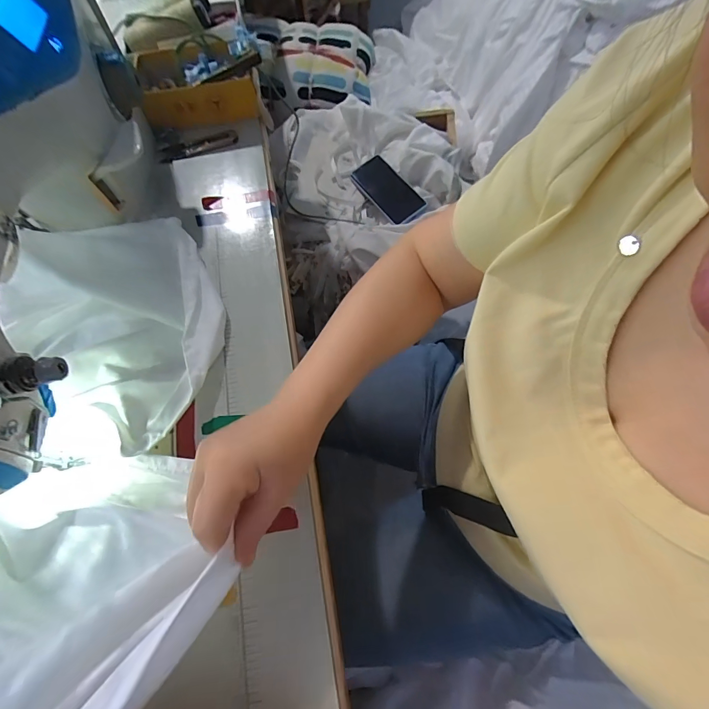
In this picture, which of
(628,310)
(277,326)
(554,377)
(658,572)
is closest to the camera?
(658,572)

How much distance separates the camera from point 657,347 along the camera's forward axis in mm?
204

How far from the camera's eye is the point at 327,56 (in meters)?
1.078

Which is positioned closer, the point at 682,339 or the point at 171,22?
the point at 682,339

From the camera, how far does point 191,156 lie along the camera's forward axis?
0.503 m

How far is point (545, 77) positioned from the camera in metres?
1.227

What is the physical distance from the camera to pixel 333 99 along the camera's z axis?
1070 millimetres

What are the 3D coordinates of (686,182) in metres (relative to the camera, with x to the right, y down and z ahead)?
(0.153, -0.079, 0.175)

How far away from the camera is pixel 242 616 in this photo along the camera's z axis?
0.304 m

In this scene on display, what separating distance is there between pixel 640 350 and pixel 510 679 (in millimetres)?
519

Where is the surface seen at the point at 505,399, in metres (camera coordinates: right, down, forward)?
(0.101, 0.030, 0.255)

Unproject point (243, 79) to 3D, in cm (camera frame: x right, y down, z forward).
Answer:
(-13.9, -34.4, 47.6)

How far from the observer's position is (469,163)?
1.530 meters

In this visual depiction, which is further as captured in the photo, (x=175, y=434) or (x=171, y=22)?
(x=171, y=22)

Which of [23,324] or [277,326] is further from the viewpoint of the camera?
[277,326]

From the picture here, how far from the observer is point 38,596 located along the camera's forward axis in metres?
0.312

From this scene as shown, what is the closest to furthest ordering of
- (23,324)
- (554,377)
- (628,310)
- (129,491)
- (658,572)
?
(658,572) < (628,310) < (554,377) < (129,491) < (23,324)

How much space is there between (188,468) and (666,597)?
0.320 m

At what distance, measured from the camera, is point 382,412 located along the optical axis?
0.553 meters

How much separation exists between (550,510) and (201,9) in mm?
692

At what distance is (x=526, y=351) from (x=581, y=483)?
0.085 meters

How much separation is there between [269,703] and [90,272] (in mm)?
442

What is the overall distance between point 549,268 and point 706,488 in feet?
0.452
